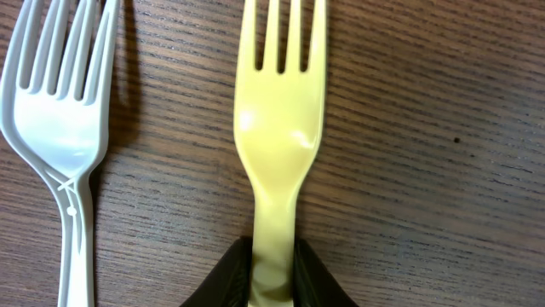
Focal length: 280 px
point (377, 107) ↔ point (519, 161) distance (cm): 5.0
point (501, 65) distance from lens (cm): 8.0
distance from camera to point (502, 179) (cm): 8.9
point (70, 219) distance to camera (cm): 9.3
